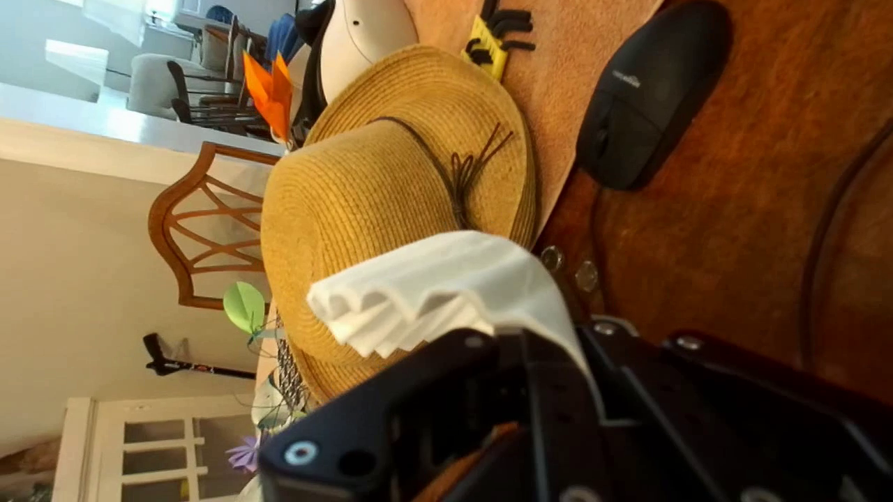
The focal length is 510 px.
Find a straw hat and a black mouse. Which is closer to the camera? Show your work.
Straw hat: at (363, 203), depth ≈ 32.9 cm
Black mouse: at (652, 98), depth ≈ 26.0 cm
Depths: 26.0 < 32.9
Closer to the camera: black mouse
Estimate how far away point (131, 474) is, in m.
1.803
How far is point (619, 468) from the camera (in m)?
0.084
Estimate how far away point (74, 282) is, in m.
1.572
